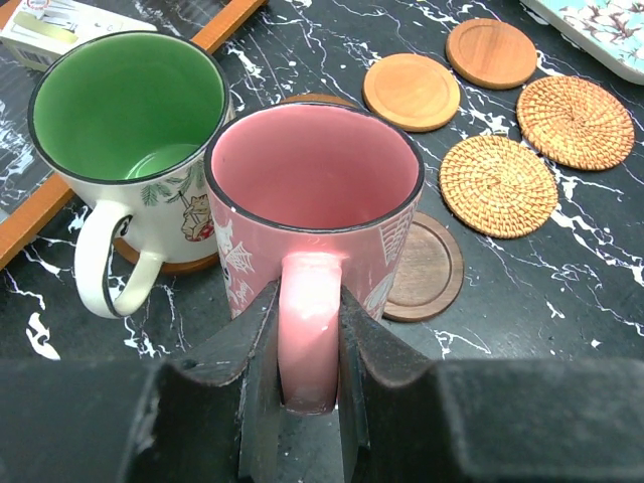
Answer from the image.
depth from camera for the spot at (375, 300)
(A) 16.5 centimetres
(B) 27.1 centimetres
A
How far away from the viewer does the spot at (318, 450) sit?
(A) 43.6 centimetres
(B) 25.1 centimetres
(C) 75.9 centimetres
B
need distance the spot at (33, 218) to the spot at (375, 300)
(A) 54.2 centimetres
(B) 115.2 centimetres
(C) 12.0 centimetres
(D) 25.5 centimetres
D
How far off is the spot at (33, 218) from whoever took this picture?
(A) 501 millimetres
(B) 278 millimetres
B
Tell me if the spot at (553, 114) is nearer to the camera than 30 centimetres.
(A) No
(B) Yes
A
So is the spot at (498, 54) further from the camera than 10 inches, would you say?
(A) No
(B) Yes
B
